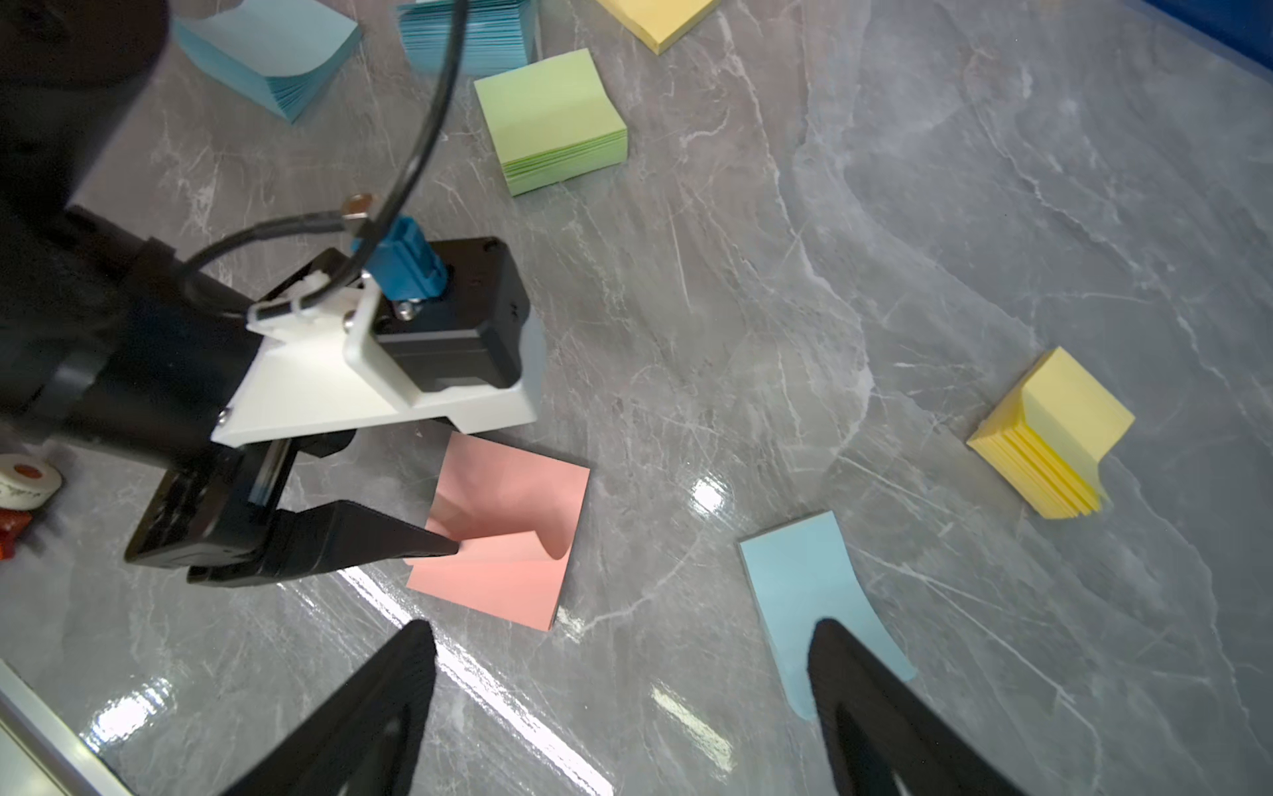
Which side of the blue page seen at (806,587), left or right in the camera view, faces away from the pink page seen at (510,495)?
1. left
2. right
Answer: 2
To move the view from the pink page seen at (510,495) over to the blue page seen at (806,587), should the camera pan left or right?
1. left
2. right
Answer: 2
